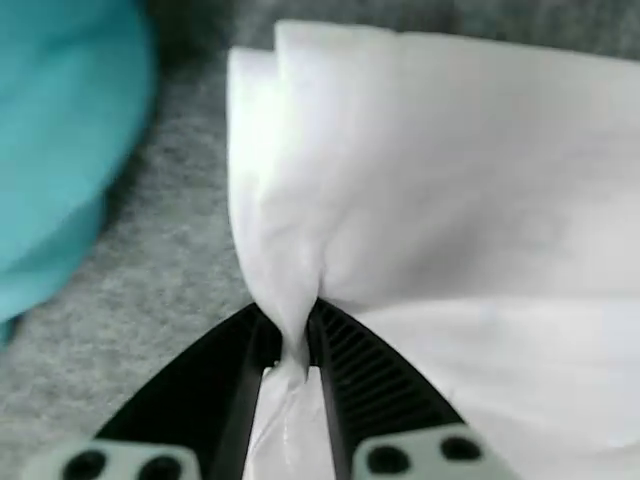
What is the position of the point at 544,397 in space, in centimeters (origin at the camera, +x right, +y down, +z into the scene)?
(7.3, 5.1, 14.1)

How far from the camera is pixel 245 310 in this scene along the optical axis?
118mm

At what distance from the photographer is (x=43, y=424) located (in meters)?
0.161

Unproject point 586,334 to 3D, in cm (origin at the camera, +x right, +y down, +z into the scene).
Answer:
(7.8, 2.8, 12.8)

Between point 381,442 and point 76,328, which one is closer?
point 381,442

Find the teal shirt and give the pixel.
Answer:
[60,131]

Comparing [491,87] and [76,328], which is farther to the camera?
[76,328]

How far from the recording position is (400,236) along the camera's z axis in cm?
11.1

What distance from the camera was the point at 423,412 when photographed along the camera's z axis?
0.280 ft

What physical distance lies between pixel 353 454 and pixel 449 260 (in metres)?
0.058

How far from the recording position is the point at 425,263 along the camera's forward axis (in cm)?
11.6

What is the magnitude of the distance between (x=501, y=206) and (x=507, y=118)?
0.022 m

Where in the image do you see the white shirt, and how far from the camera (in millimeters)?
(430,180), 102 millimeters

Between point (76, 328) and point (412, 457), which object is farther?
point (76, 328)

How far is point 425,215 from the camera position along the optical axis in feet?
0.354

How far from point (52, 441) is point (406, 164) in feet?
0.536

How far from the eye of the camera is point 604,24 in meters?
0.086

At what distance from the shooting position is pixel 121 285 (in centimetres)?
11.9

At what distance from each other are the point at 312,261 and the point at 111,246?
49 mm
